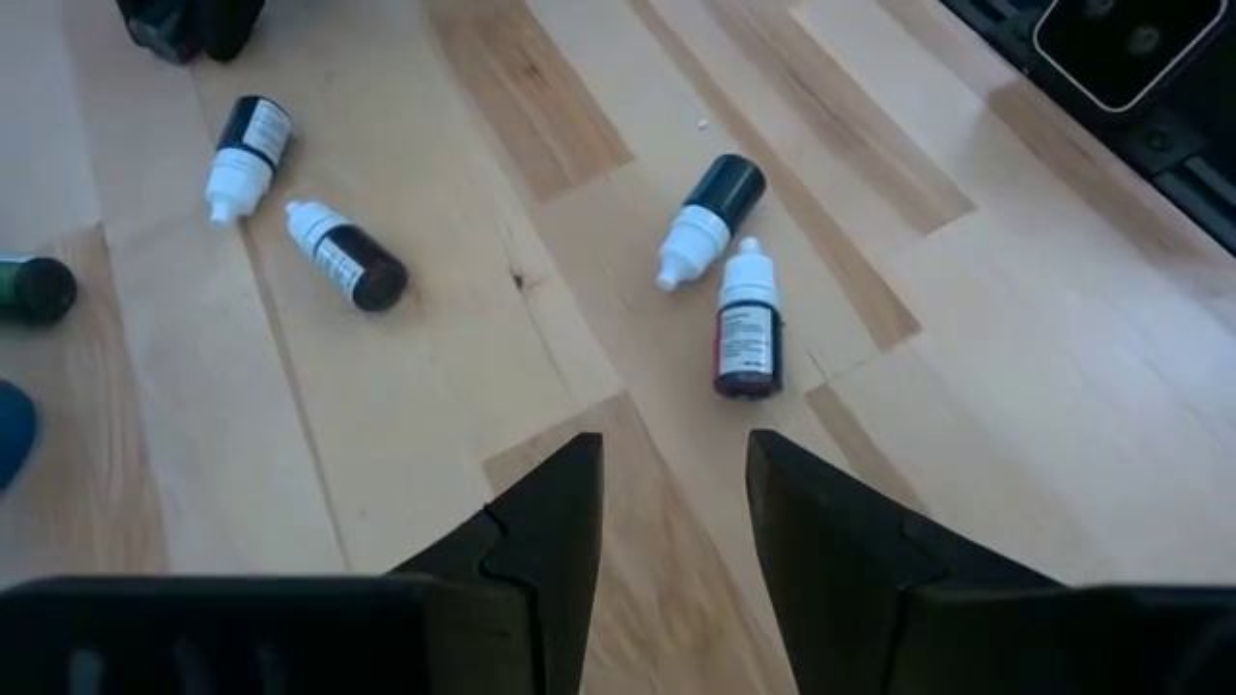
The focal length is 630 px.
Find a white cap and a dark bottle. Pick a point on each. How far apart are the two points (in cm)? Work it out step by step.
White cap: at (748, 282), depth ≈ 17.7 cm
Dark bottle: at (35, 278), depth ≈ 19.4 cm
Gap across the image ≈ 22.0 cm
Depth gap = 19.4 − 17.7 = 1.7 cm
Distance = √(gap across the image² + depth gap²) = √(22.0² + 1.7²) = 22.1 cm
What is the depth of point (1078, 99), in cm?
21.1
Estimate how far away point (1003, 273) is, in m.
0.193
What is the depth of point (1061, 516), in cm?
16.3
